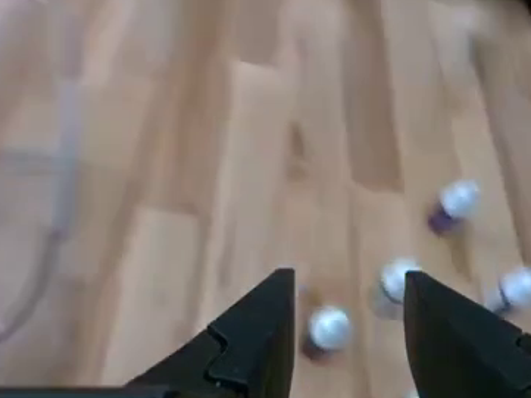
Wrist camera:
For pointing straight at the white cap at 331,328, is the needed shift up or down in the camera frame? Down
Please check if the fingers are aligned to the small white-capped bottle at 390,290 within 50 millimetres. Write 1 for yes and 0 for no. 0
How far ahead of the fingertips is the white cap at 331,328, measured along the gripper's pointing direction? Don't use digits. One hundred ten millimetres
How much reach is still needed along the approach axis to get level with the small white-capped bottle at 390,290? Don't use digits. One hundred forty-five millimetres
